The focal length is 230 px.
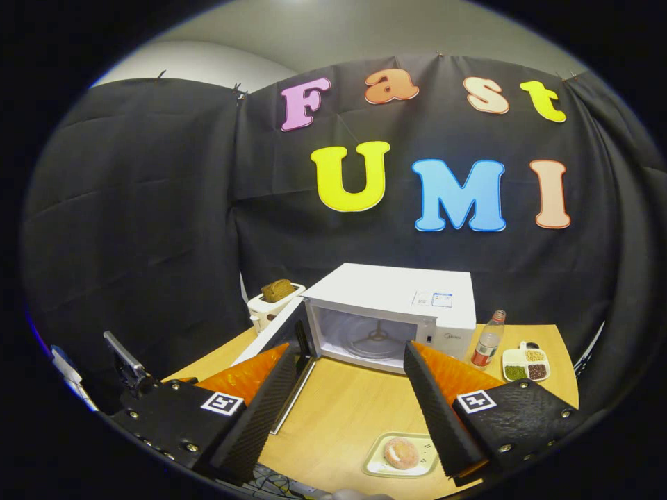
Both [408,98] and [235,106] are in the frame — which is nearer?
[408,98]

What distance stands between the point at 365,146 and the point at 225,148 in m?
0.708

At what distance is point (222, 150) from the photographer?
93.0 cm

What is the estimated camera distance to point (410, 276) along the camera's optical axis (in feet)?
1.968

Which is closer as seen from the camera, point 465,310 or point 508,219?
point 465,310

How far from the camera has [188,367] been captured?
51.6 centimetres

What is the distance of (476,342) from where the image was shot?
0.545 metres

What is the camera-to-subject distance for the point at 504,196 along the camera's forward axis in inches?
23.59

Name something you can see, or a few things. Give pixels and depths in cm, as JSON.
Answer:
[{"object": "pale wooden bench", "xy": [347, 416], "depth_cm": 37.2}]

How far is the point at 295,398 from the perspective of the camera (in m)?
0.434

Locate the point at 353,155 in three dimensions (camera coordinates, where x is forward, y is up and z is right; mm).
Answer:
(819, 429, 74)

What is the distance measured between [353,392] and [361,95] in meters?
1.193

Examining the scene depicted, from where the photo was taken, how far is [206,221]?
0.940 meters

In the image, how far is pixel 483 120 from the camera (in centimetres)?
55.5

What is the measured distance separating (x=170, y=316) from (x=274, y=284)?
76.6 cm

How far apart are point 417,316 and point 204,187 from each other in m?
1.087

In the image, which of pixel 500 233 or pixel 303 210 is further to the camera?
pixel 303 210

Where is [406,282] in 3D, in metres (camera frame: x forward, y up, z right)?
(0.569, -0.099, 0.197)
